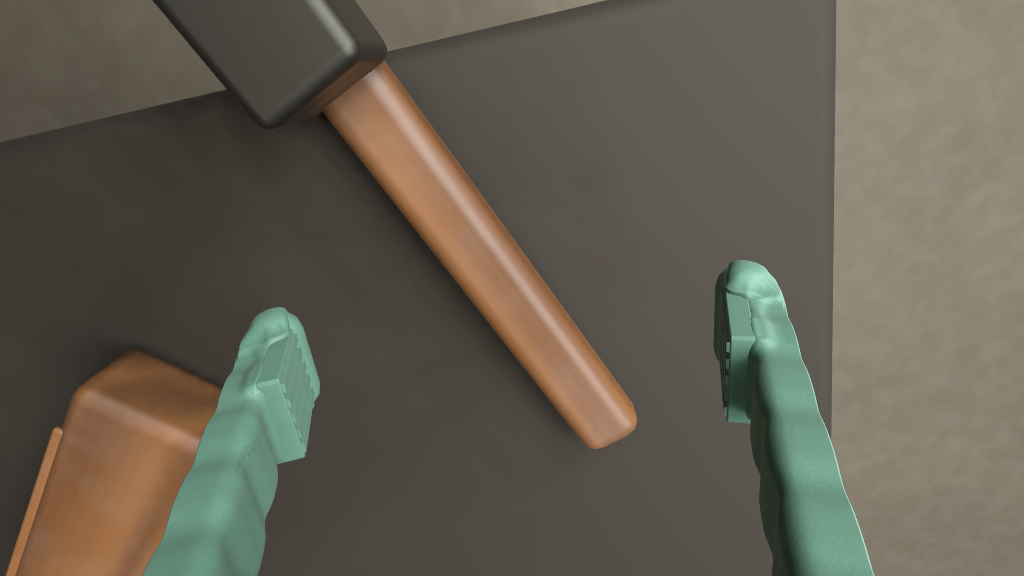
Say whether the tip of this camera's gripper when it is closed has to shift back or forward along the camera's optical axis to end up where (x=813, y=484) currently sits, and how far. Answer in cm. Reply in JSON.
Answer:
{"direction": "back", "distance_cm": 8.4}

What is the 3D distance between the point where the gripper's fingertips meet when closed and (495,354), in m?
0.14

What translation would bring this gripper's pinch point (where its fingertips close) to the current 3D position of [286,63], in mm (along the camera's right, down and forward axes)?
(-77, -91, 18)

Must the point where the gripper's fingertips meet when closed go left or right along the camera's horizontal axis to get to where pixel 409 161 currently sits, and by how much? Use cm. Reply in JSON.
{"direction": "left", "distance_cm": 4.4}

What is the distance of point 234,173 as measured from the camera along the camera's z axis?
279 millimetres

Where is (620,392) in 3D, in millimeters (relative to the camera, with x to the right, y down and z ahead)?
(59, 56, 301)

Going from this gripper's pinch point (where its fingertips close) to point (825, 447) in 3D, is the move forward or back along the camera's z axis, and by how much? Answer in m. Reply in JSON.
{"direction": "back", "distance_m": 0.079}

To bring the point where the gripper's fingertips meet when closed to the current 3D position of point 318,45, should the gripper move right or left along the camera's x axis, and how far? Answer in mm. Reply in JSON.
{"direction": "left", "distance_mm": 65}

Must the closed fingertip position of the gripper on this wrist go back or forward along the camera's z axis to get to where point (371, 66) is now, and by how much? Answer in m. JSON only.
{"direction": "forward", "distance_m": 0.048}

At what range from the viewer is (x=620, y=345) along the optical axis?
310 mm

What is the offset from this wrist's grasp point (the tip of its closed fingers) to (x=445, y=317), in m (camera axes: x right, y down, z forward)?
(-0.035, 0.003, 0.130)

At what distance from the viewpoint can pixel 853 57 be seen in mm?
934

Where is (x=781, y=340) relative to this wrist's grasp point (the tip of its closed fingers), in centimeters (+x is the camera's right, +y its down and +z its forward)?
(6.4, -0.1, -4.5)

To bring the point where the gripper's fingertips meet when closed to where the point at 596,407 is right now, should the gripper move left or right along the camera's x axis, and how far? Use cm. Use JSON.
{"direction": "right", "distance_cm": 4.6}

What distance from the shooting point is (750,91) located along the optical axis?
25.6cm

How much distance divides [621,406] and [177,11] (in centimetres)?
25.7

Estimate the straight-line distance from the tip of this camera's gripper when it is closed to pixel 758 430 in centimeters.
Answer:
8.1

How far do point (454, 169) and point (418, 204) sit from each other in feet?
0.07

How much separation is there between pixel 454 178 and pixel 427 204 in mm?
17

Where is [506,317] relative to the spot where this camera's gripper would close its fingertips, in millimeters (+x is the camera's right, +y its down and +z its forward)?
(-2, 2, 100)
